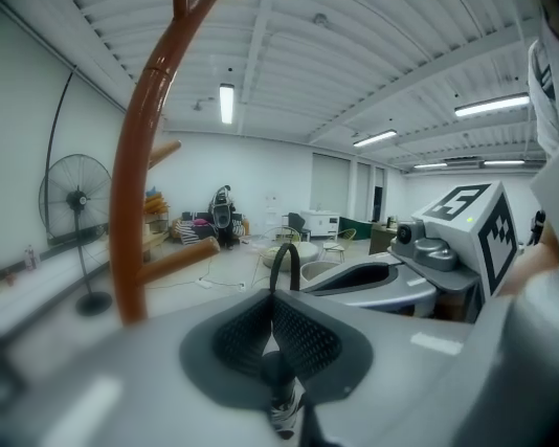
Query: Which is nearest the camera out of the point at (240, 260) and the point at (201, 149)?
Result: point at (240, 260)
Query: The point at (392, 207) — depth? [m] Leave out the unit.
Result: 5.00
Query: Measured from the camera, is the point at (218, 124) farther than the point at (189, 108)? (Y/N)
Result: Y
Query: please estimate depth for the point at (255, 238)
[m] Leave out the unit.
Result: 3.30
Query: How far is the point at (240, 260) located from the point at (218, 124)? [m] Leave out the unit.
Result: 3.10
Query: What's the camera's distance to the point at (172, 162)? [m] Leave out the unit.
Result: 3.04
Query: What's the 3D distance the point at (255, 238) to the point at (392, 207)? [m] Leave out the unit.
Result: 4.90
